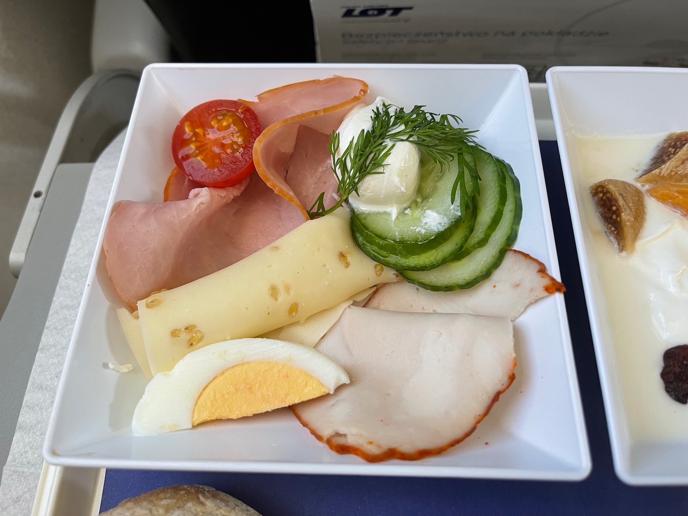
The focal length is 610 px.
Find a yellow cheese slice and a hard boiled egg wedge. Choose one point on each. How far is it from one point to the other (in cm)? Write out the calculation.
Yellow cheese slice: at (260, 290), depth ≈ 16.0 cm
Hard boiled egg wedge: at (235, 383), depth ≈ 15.3 cm
Gap in the image plane ≈ 2.4 cm
Depth gap = 16.0 - 15.3 = 0.7 cm
Distance = √(gap in the image plane² + depth gap²) = √(2.4² + 0.7²) = 2.5 cm
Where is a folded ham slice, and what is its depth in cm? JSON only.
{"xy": [225, 211], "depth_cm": 18.5}
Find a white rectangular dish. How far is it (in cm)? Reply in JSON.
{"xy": [275, 435], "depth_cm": 15.4}
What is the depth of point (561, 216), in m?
0.197
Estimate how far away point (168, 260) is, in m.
0.168
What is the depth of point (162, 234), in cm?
16.5
